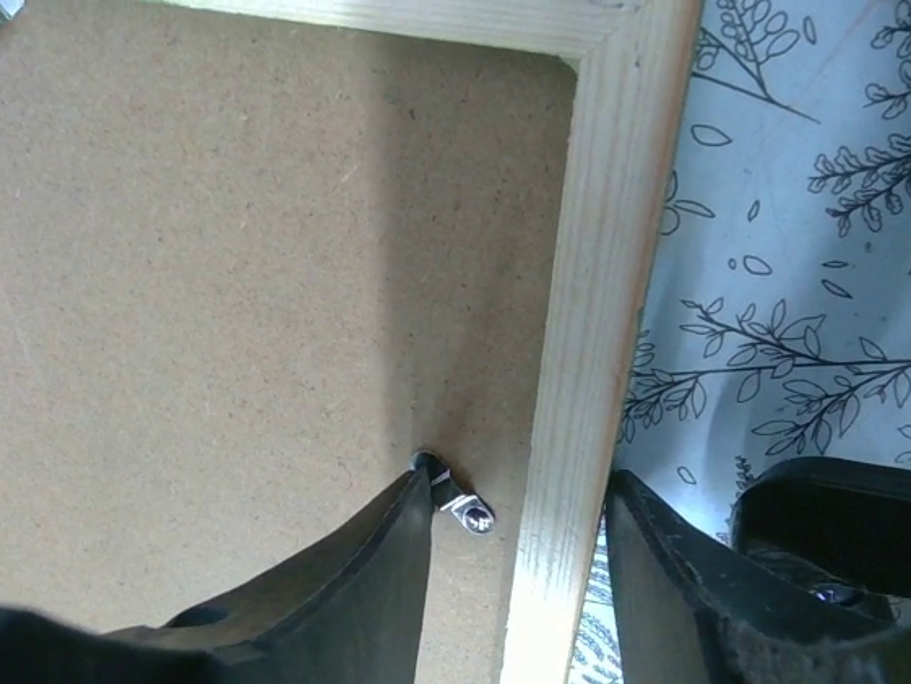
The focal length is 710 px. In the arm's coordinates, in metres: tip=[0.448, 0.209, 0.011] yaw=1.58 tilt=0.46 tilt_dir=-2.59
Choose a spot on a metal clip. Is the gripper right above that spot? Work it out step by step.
Metal clip: pixel (460, 502)
Spot straight below the gripper: (521, 475)
Gap right in the picture: about -0.014 m
Gap up in the picture: about -0.007 m
Picture right, in the arm's axes = (cos(yaw), sin(yaw)) = (cos(1.58), sin(1.58)) = (-0.009, 1.000)
Picture up, in the arm's axes = (-sin(yaw), cos(yaw)) = (-1.000, -0.009)
Move = gap right * picture right + gap up * picture up = -0.014 * (-0.009, 1.000) + (-0.007) * (-1.000, -0.009) = (0.007, -0.014) m
New position = tip + move = (0.448, 0.209) + (0.007, -0.014) = (0.455, 0.195) m
Distance to move = sqrt(0.007^2 + (-0.014)^2) = 0.016 m
Lined up (within 0.02 m)? 0.016 < 0.02, so yes
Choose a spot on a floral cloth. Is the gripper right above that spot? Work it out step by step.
Floral cloth: pixel (846, 340)
Spot straight below the gripper: (521, 475)
Gap right in the picture: about 0.059 m
Gap up in the picture: about 0.036 m
Picture right, in the arm's axes = (cos(yaw), sin(yaw)) = (cos(1.58), sin(1.58)) = (-0.009, 1.000)
Picture up, in the arm's axes = (-sin(yaw), cos(yaw)) = (-1.000, -0.009)
Move = gap right * picture right + gap up * picture up = 0.059 * (-0.009, 1.000) + 0.036 * (-1.000, -0.009) = (-0.037, 0.059) m
New position = tip + move = (0.448, 0.209) + (-0.037, 0.059) = (0.411, 0.268) m
Distance to move = sqrt((-0.037)^2 + 0.059^2) = 0.070 m
Lined up (within 0.02 m)? 0.070 >= 0.02, so no
